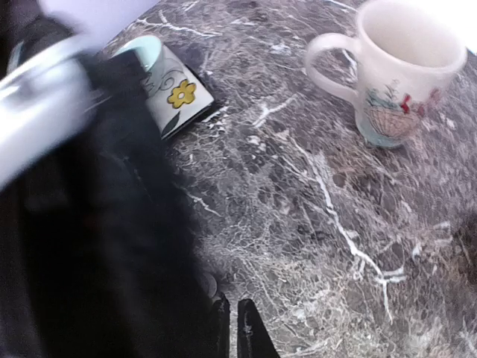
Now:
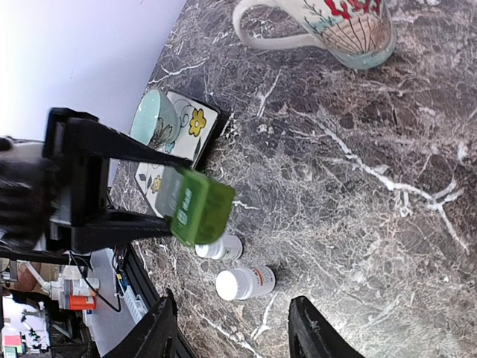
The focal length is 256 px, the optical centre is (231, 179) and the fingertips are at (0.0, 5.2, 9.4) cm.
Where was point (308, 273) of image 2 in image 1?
[252, 295]
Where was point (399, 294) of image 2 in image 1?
[329, 337]
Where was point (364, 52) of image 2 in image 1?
[387, 135]
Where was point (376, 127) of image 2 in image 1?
[362, 198]
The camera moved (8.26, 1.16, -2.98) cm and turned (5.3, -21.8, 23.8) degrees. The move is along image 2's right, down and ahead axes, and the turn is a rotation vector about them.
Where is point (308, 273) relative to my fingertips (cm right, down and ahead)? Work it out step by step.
Match in image 1: (252, 295)
Lens distortion: noticeable, but triangulation still works here
With the camera's turn undone = (252, 295) rotated by (-5.3, 21.8, -23.8) degrees = (423, 300)
Shift in x = 423 - 308 = 115 px
Pixels from centre = 423 - 231 = 192 px
Depth = (focal length * move right - pixels from centre * move ahead) / shift = (256 * 8.26 - 192 * (-2.98)) / 115 = (2114.56 - (-572.16)) / 115 = 2686.72 / 115 = 23.4 cm
Right of the camera ≈ 7.6 cm
Down from the camera ≈ 9.2 cm
From the fingertips = (right, down, depth) - fingertips = (7.6, 9.2, 23.4) - (0.0, 5.2, 9.4) = (7.6, 4.0, 14.0) cm
If I closed now, would that point be between the fingertips? no
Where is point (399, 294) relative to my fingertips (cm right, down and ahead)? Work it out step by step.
Match in image 1: (329, 337)
Lens distortion: too large to triangulate
Depth by eye ≈ 16.2 cm
Right of the camera ≈ 13.7 cm
Down from the camera ≈ 9.3 cm
From the fingertips = (right, down, depth) - fingertips = (13.7, 9.3, 16.2) - (0.0, 5.2, 9.4) = (13.7, 4.1, 6.8) cm
If I closed now, would that point be between the fingertips? no
